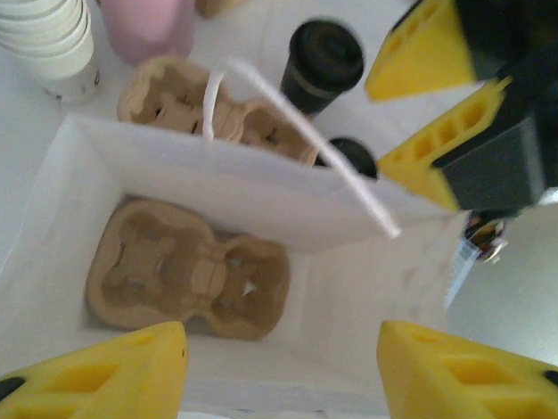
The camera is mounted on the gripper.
In camera coordinates, point x=504, y=321 has a depth of 0.515 meters.
The camera depth at the brown pulp cup carrier at x=187, y=266 is 0.333 meters.
Depth comparison of the white paper bag at x=258, y=191 and the black lidded cup at x=323, y=61: the farther is the black lidded cup.
